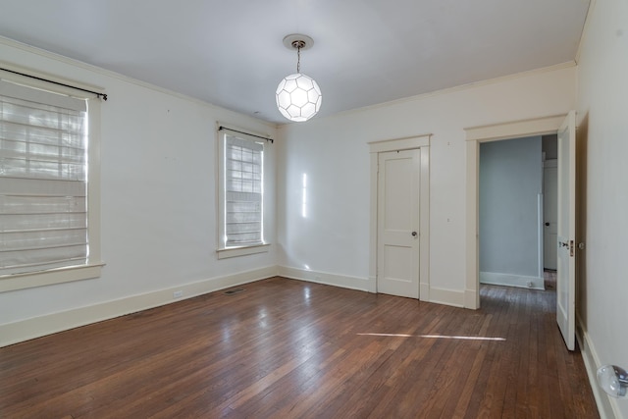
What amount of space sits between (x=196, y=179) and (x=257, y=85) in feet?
5.46

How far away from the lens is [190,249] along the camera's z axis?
4699mm

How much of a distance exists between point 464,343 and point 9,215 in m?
4.61

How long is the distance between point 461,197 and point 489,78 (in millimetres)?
1520

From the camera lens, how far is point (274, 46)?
10.5 ft

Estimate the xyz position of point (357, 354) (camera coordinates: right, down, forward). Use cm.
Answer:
(40, 132, 287)

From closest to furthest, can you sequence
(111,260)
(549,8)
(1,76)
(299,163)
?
(549,8) → (1,76) → (111,260) → (299,163)

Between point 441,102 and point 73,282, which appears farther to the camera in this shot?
point 441,102

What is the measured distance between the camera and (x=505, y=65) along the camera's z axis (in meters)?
3.59

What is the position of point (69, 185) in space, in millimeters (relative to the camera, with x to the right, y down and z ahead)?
(-2669, -257, 3453)

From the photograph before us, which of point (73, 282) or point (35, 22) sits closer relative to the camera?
point (35, 22)

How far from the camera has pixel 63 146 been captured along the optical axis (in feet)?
11.2

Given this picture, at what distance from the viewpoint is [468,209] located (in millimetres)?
4168

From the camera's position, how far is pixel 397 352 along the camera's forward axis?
292 cm

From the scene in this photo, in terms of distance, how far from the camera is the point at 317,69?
12.1 feet

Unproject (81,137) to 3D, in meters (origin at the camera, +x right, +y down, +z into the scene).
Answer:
(-2.61, -0.81, 3.57)

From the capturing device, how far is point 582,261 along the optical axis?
121 inches

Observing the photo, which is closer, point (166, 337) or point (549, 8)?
point (549, 8)

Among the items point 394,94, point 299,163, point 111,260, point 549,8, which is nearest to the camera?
point 549,8

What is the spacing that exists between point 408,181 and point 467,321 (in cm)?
204

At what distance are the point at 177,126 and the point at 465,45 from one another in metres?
3.75

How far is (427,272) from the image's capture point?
4.50m

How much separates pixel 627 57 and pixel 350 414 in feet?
8.57
